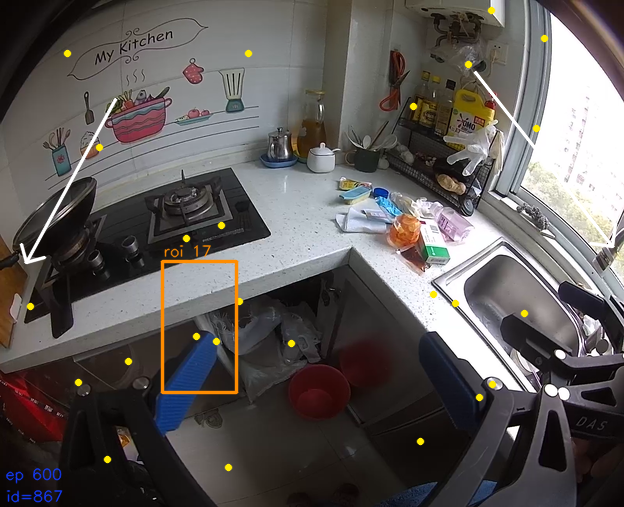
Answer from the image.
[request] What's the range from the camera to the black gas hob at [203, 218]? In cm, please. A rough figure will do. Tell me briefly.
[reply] Close to 51 centimetres.
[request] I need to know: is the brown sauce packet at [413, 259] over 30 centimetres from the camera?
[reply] yes
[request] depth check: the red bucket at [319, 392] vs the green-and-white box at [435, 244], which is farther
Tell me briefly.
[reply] The red bucket.
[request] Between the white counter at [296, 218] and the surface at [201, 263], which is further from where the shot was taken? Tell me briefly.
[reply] I'd go with the white counter at [296, 218].
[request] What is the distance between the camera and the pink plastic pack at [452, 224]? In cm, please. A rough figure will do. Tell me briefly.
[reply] Roughly 52 centimetres.
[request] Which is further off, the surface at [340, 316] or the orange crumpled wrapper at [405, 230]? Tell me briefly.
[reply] The surface at [340, 316] is deeper.
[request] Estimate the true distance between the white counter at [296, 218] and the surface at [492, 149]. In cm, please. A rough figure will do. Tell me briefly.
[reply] Close to 63 centimetres.
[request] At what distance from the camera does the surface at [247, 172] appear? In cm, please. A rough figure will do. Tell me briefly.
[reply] Around 75 centimetres.
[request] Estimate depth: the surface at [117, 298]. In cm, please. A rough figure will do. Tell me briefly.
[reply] About 34 centimetres from the camera.
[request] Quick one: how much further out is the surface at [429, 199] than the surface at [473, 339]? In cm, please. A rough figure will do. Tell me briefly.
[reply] The gap is 37 centimetres.
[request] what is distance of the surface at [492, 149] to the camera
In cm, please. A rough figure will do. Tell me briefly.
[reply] Somewhere near 51 centimetres.
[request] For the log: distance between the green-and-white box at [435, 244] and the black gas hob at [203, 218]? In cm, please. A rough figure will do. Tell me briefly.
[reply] They're about 53 centimetres apart.
